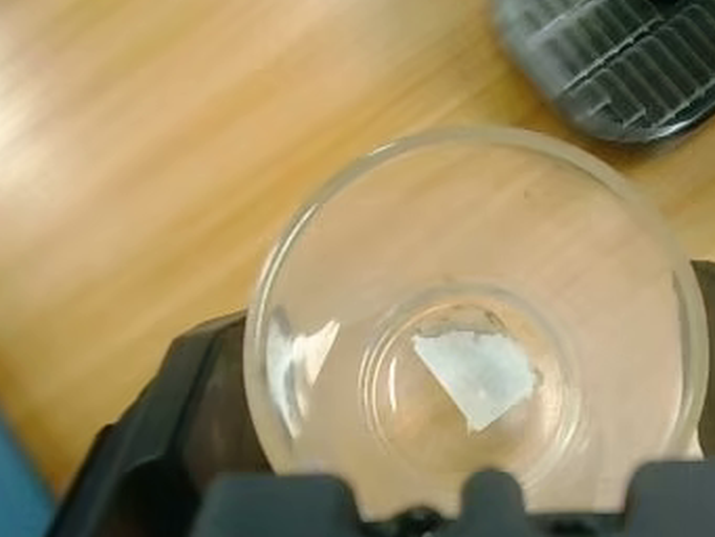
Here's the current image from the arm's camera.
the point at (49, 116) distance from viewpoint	24 centimetres
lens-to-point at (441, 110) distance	22 centimetres
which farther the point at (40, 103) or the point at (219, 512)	The point at (40, 103)
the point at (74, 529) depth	7 centimetres
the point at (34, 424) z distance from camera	21 centimetres
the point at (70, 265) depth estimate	23 centimetres
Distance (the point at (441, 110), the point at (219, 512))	19 centimetres
